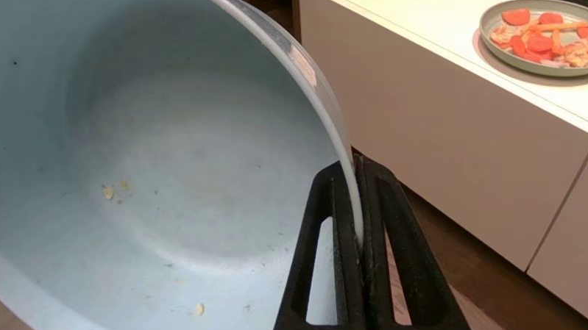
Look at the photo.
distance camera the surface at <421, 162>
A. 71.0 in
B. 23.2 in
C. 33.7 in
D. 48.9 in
C

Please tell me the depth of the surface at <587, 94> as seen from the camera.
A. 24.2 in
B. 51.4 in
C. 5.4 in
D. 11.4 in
A

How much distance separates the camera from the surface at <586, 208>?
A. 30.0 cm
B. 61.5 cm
B

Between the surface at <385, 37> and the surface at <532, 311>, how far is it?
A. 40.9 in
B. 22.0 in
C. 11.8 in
B

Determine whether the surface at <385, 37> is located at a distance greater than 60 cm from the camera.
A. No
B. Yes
B

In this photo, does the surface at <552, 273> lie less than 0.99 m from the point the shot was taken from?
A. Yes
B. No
A

